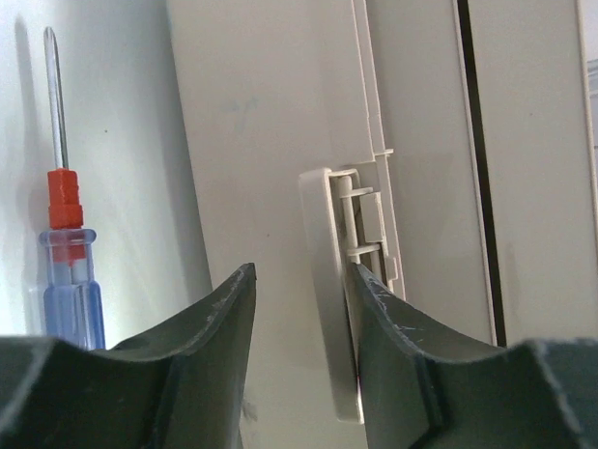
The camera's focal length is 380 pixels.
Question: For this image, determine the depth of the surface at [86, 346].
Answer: Looks like 15.6 cm.

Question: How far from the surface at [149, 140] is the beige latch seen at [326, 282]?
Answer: Estimated: 13.4 cm.

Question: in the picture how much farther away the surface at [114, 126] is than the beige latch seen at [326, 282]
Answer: The surface at [114, 126] is 4.7 cm farther back.

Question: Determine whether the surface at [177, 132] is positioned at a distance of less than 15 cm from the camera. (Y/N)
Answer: N

